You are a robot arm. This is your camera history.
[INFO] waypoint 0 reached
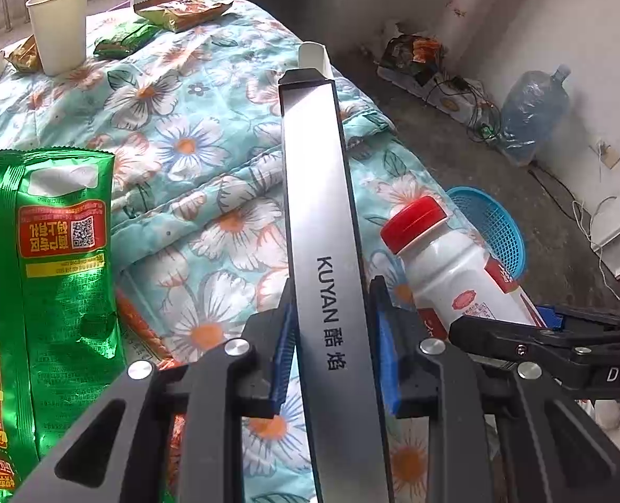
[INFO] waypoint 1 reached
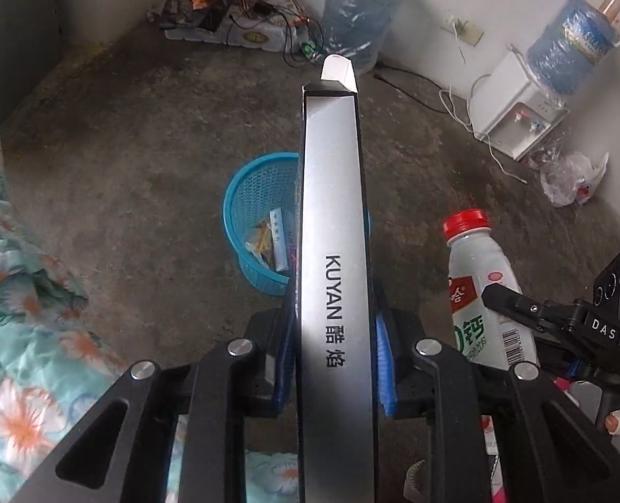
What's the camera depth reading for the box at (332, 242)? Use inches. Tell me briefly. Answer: 4.1 in or so.
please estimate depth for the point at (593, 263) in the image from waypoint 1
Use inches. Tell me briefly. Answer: Roughly 43.6 in.
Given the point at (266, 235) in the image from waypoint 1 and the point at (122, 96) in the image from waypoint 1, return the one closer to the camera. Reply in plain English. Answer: Going with the point at (266, 235) in the image from waypoint 1.
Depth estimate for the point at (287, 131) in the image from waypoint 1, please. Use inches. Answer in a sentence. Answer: The point at (287, 131) in the image from waypoint 1 sits about 34.3 in away.
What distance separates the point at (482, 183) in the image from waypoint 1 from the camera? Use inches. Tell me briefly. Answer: About 40.9 in.
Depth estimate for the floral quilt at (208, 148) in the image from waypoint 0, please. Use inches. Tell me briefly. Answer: Around 8.3 in.
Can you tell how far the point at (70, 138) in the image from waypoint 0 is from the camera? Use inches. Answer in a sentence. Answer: That's 7.4 in.
